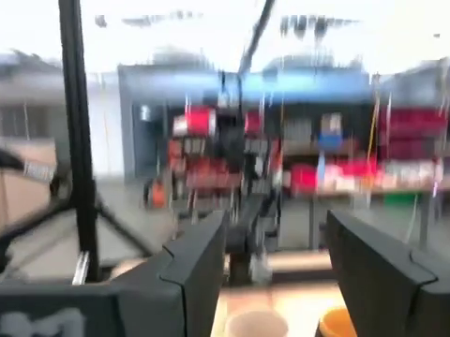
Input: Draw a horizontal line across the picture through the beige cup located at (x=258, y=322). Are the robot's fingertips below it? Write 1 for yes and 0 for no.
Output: 0
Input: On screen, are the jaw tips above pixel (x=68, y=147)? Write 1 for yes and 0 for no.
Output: 0
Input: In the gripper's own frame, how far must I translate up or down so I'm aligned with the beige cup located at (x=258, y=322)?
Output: down: 283mm
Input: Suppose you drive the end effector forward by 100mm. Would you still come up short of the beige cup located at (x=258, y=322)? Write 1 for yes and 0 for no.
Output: 1
